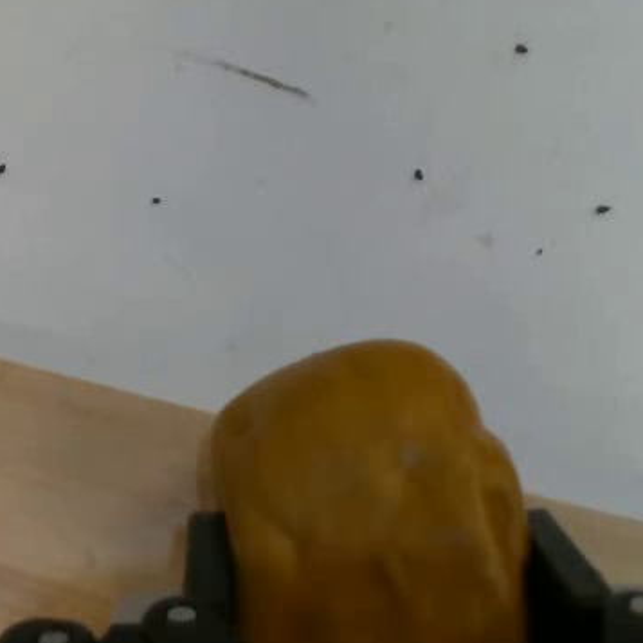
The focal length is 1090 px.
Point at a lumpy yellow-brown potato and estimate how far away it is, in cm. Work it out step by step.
Pixel: (384, 510)
Edge pixels: (236, 570), (526, 526)
Apparent size = sqrt((526 - 236)^2 + (570 - 526)^2) = 293 px
True size ≈ 4.3 cm
Depth = focal length * true size / apparent size = 1090 * 4.3 / 293 = 16.0 cm
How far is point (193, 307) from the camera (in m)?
0.275
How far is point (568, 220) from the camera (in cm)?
27.3
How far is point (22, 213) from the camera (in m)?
0.289
